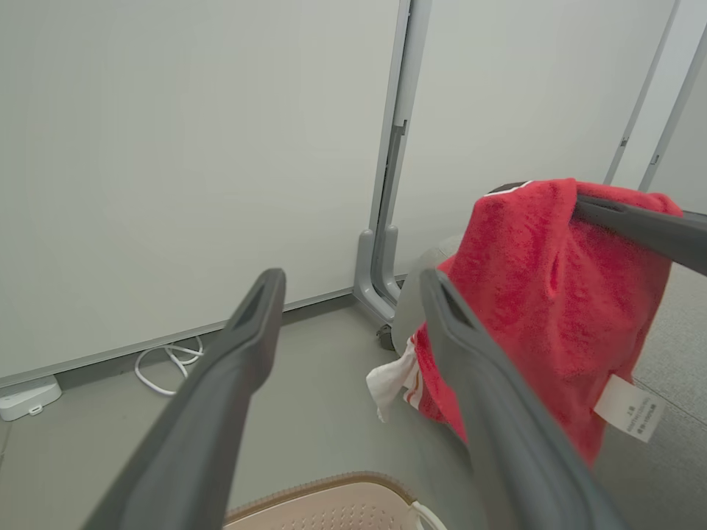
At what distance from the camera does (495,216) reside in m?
0.18

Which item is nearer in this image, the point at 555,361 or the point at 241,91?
the point at 555,361

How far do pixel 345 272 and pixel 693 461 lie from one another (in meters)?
0.70

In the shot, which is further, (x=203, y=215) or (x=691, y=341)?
(x=203, y=215)

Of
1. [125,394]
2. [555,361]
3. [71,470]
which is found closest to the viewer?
[555,361]

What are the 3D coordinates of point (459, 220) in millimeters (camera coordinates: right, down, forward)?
(311, -131, 1044)

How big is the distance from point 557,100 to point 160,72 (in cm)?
103.1

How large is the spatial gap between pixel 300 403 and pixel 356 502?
0.934ft

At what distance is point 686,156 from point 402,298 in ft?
4.06

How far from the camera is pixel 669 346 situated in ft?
1.24

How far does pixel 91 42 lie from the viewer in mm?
462

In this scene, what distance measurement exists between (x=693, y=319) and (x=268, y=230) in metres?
0.68

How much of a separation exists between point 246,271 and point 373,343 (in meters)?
0.35

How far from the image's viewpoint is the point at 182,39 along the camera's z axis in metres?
0.51

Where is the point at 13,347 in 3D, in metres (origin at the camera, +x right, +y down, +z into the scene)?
(-0.556, 0.135, 0.584)

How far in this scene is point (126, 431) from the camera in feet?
2.04

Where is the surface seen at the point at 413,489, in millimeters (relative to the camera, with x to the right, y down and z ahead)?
(98, 363, 583)

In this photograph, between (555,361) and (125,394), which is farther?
(125,394)

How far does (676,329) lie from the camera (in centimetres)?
40.0

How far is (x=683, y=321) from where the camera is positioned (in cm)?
41.1

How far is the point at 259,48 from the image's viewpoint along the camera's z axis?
571 mm

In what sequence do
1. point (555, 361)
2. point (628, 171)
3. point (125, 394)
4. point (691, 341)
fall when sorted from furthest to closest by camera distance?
point (628, 171) > point (125, 394) > point (691, 341) > point (555, 361)

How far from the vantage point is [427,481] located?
596 mm
